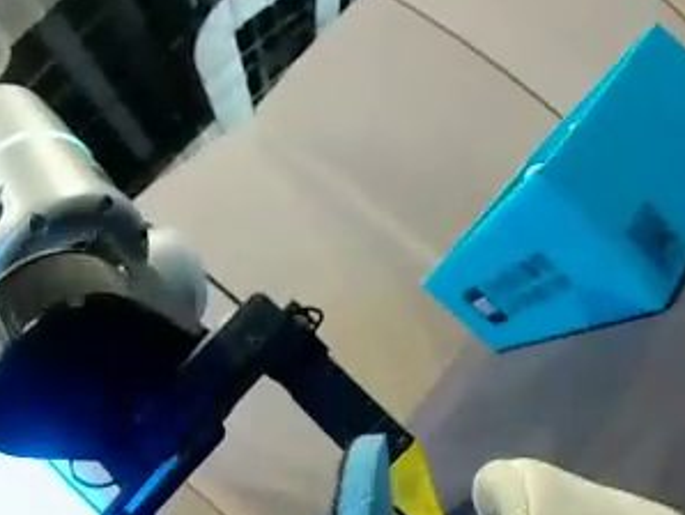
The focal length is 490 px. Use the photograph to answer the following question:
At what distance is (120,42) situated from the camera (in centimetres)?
401.6

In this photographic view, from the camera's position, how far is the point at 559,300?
1.363 ft

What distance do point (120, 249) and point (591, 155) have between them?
319mm

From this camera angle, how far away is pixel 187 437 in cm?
16.0

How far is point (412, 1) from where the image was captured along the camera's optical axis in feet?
6.246

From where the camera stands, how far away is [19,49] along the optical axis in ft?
10.770

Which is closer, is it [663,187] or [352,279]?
[663,187]

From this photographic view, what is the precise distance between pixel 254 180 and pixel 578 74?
1383mm

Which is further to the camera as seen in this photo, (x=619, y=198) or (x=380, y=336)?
(x=380, y=336)

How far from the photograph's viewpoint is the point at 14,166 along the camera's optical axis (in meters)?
0.200

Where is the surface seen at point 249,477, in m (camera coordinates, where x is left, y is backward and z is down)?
(0.357, -1.650, 0.806)

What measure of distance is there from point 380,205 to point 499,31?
924mm

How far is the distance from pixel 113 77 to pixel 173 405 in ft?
16.512

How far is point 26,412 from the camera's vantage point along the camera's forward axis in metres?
0.117

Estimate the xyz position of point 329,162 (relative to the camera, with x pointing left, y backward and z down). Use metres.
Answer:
(0.052, -1.963, -0.394)

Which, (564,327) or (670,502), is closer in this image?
(670,502)

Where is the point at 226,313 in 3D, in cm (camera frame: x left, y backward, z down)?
(39.5, -161.2, 18.3)

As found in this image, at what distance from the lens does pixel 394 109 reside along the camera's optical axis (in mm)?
1925

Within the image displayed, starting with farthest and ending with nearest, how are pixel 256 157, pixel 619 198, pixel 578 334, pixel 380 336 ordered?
1. pixel 256 157
2. pixel 380 336
3. pixel 578 334
4. pixel 619 198

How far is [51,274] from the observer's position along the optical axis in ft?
0.400

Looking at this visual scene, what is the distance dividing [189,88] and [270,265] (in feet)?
13.511

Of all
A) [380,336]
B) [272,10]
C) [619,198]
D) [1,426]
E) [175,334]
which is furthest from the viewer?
[272,10]

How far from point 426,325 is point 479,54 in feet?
3.801
